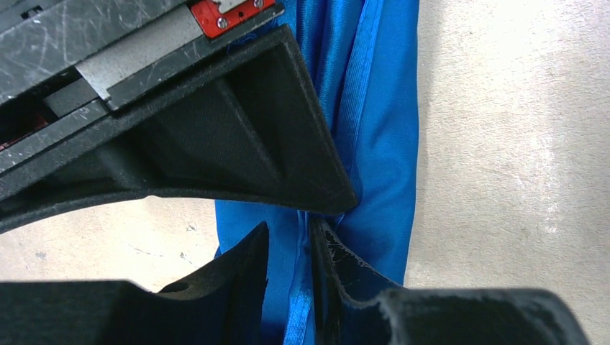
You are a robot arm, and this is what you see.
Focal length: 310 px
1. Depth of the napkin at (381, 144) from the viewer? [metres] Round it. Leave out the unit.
0.13
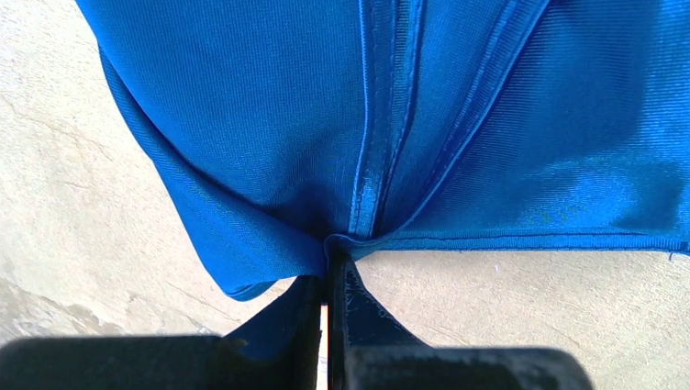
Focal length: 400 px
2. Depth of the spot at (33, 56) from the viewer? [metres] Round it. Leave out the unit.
0.13
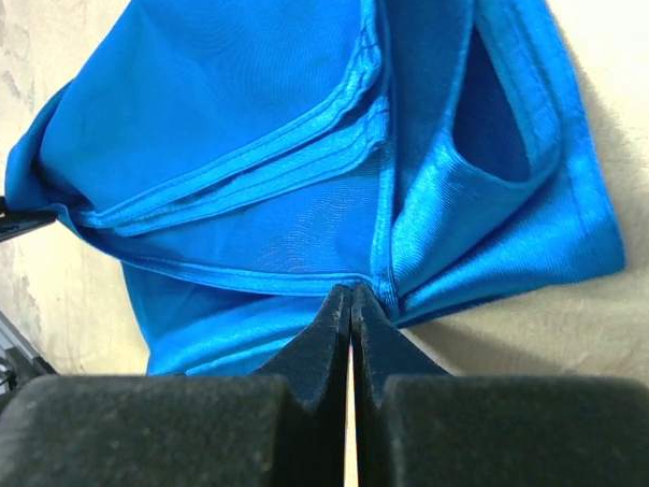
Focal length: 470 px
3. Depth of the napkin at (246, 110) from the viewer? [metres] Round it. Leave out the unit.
0.16
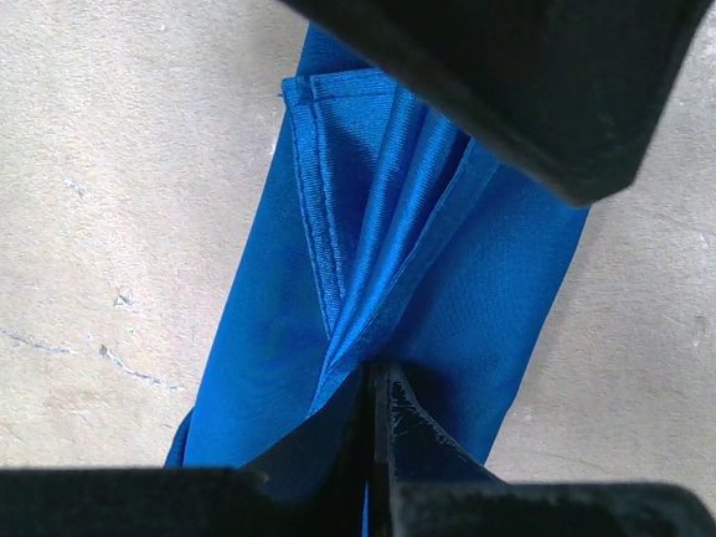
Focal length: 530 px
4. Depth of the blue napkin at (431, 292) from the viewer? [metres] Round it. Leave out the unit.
0.13
